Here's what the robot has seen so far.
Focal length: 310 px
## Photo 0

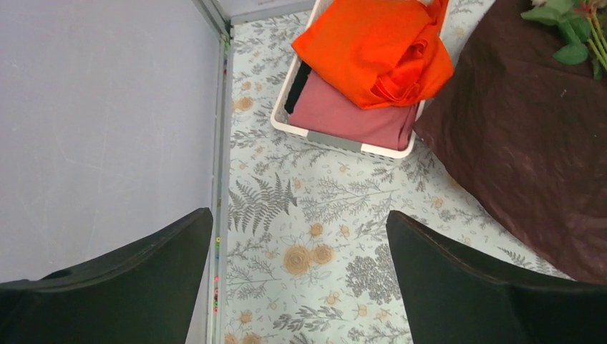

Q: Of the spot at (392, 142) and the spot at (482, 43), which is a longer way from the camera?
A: spot at (482, 43)
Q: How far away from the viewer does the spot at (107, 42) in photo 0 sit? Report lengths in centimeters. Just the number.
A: 36.4
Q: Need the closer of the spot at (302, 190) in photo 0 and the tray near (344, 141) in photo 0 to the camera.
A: tray near (344, 141) in photo 0
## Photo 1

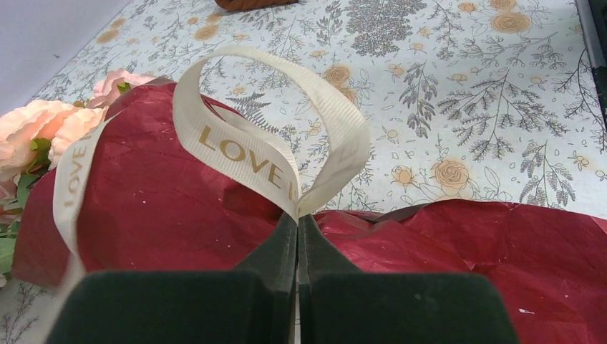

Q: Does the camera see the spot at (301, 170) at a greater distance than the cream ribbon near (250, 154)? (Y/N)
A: Y
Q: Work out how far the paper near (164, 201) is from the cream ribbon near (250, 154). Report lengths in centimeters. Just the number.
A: 7.9
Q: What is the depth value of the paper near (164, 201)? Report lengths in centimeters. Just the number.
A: 16.8
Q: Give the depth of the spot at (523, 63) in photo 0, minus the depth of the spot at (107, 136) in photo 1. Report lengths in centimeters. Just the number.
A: 30.6
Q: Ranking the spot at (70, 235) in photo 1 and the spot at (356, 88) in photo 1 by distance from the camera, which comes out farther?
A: spot at (356, 88) in photo 1
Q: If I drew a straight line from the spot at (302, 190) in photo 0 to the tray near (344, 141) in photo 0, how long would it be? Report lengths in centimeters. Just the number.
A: 12.3
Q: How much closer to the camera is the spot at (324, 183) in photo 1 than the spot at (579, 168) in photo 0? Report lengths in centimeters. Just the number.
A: 31.4
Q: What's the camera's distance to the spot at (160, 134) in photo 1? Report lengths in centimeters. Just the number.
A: 17.8
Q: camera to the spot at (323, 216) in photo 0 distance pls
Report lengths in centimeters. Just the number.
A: 49.0
